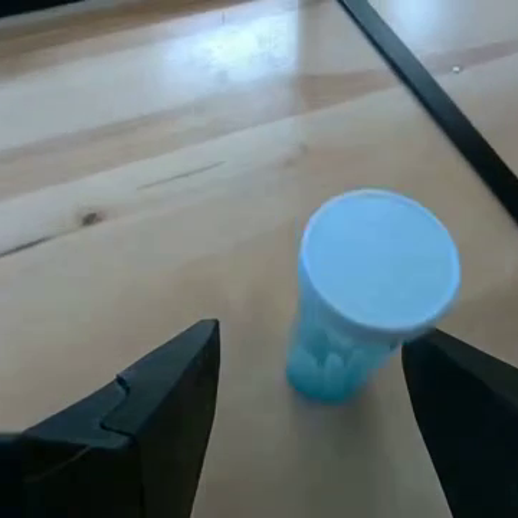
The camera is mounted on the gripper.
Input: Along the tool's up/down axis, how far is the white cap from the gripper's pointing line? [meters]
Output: up 0.029 m
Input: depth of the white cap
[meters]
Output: 0.076 m
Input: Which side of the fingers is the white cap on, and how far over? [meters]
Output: right 0.007 m
